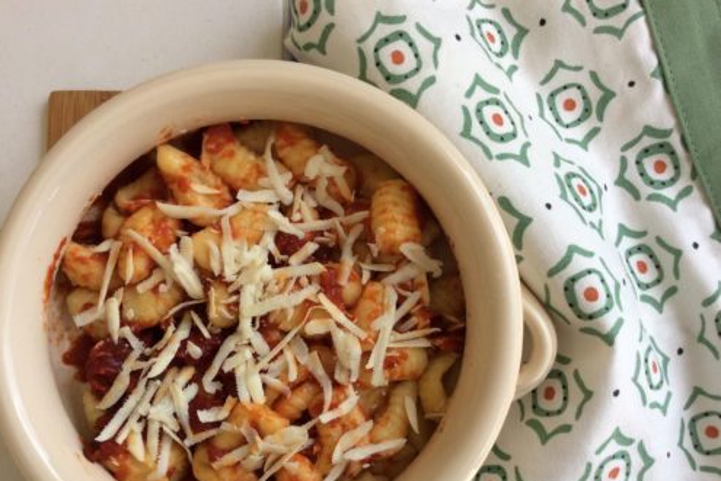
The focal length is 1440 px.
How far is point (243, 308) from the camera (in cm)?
48.2
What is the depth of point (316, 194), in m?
0.50
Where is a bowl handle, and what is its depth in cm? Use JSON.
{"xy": [535, 344], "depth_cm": 48.9}
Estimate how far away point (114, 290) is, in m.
0.50
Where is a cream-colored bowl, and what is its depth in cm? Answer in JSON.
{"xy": [54, 420], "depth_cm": 48.4}
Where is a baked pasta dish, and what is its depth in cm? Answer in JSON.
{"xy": [259, 325], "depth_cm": 48.9}
